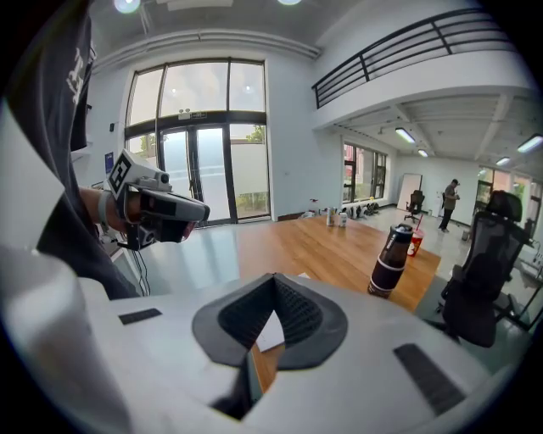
Pixel <353, 115> or pixel <282, 166>: which one is farther away from the camera?
(A) pixel <282, 166>
(B) pixel <353, 115>
A
How far does pixel <353, 115> sit from pixel <229, 113>?
(A) 6 feet
(B) 9 feet
B
How far away does pixel <262, 166> sit from the point where this was shot?
(A) 10 feet
(B) 22 feet
(C) 5 feet
A
How far from the camera would you say pixel <197, 253> is?
(A) 4 feet
(B) 7 feet
B
